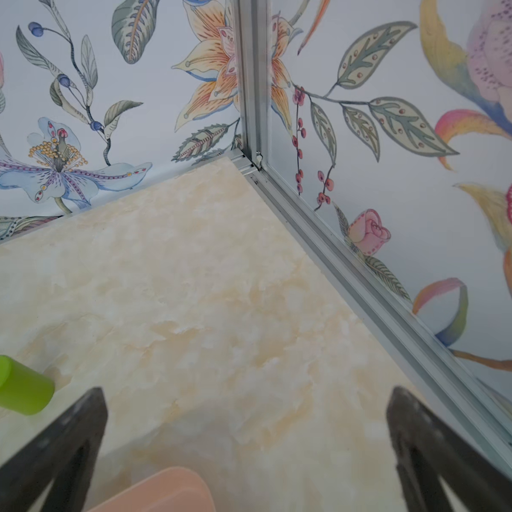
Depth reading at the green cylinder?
219 millimeters.

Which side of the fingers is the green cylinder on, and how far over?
Left: 180 millimeters.

